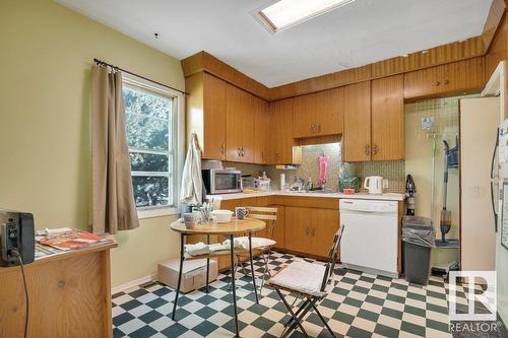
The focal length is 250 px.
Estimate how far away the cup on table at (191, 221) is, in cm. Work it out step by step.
Opposite edges: (191, 212), (191, 228)
Real span ≈ 12.0 cm
Span in pixels = 228 - 212 = 16 px
Distance from the camera = focal length * real span / span in pixels = 250 * 12.0 / 16 = 187.5 cm
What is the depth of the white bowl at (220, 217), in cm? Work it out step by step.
Opposite edges: (211, 216), (232, 216)
Real span ≈ 17.5 cm
Span in pixels = 232 - 211 = 21 px
Distance from the camera = focal length * real span / span in pixels = 250 * 17.5 / 21 = 208.3 cm
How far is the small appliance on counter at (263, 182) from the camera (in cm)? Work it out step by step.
Opposite edges: (263, 171), (263, 190)
Real span ≈ 32.3 cm
Span in pixels = 190 - 171 = 19 px
Distance from the camera = focal length * real span / span in pixels = 250 * 32.3 / 19 = 425.0 cm
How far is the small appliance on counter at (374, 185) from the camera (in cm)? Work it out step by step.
Opposite edges: (363, 184), (382, 184)
Real span ≈ 24.9 cm
Span in pixels = 382 - 363 = 19 px
Distance from the camera = focal length * real span / span in pixels = 250 * 24.9 / 19 = 327.6 cm
